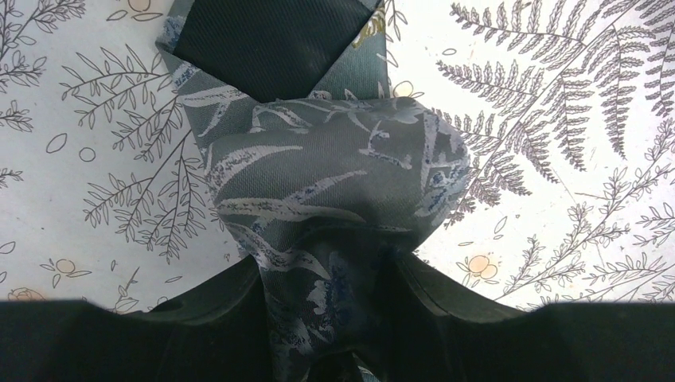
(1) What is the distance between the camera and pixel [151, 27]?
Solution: Roughly 0.120 meters.
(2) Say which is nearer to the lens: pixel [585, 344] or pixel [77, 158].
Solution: Looks like pixel [585, 344].
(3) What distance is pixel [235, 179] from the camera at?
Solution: Looks like 0.102 meters.
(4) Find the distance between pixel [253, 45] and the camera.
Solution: The depth is 0.123 meters.
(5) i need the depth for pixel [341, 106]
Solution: Estimated at 0.112 meters.
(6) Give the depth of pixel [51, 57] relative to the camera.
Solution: About 0.121 meters.
